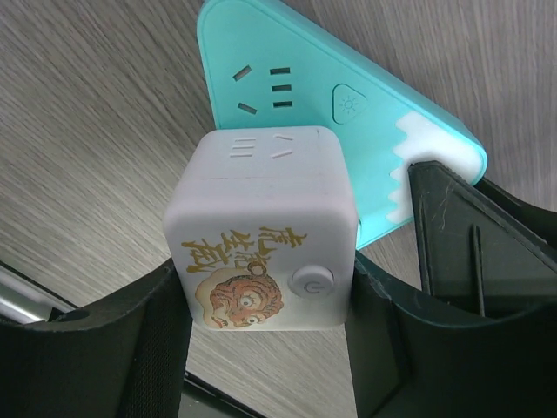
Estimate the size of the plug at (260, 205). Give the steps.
Actual span: about 7.5 cm
Edges: (259, 129), (262, 329)
Span in the image = sqrt((262 - 259)^2 + (329 - 129)^2) = 200 px
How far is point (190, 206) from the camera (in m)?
0.097
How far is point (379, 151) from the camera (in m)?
0.146
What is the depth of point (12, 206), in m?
0.164
